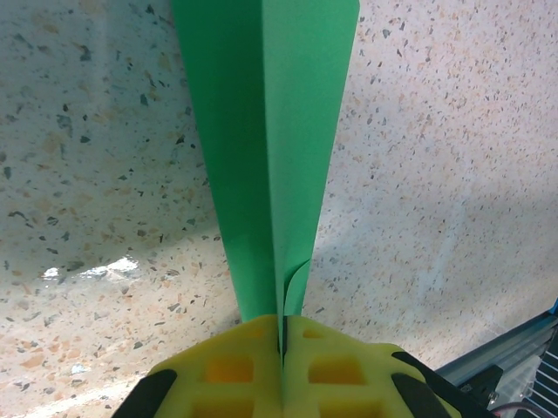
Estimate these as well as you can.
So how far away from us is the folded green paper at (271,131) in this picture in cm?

11.0 centimetres.

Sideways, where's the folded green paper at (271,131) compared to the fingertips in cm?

0.4 centimetres left.

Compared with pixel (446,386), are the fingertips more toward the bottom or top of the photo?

Top.

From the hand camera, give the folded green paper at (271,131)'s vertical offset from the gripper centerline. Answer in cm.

4.5 centimetres up.

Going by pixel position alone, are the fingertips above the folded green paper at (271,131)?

No.

